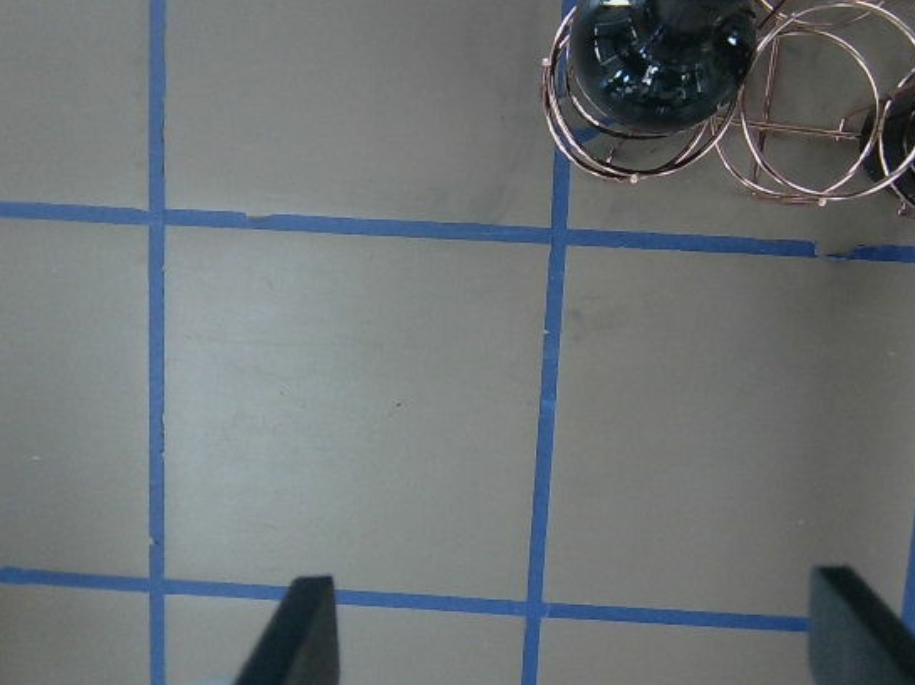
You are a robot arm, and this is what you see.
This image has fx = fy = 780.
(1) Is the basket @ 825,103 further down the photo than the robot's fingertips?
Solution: no
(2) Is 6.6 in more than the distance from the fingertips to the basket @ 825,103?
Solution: no
